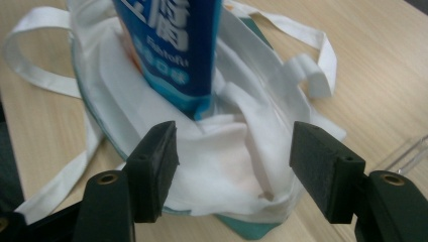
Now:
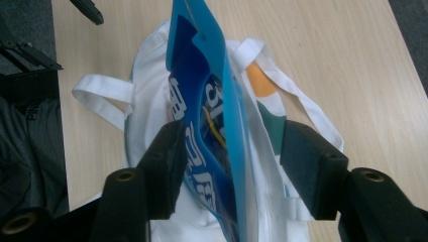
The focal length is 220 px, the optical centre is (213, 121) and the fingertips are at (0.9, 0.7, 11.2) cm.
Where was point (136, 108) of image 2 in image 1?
[82, 45]
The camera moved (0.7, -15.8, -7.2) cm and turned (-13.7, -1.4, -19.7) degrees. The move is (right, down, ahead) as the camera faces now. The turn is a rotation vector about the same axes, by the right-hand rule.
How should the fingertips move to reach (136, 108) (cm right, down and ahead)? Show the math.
In image 1: (82, 45)
Lens distortion: small
Without the rotation = (82, 45) rotated by (13.7, 1.4, 19.7) degrees = (117, -65)
Shift in y = -65 - 108 = -173 px
Pixels from centre = -65 - 121 = -186 px
Depth = (focal length × move down - pixels from centre × move ahead) / shift = (220 × (-15.8) - (-186) × (-7.2)) / (-173) = (-3476 - 1339.2) / (-173) = -4815.2 / (-173) = 27.8 cm
Right of the camera = (x - centre x) × depth / focal length = (136 - 213) × 27.8 / 220 = -9.7 cm
Down from the camera = (y - centre y) × depth / focal length = (108 - 121) × 27.8 / 220 = -1.6 cm
From the fingertips = (right, down, depth) - fingertips = (-9.7, -1.6, 27.8) - (0.9, 0.7, 11.2) = (-10.6, -2.3, 16.6) cm
Between the fingers? no
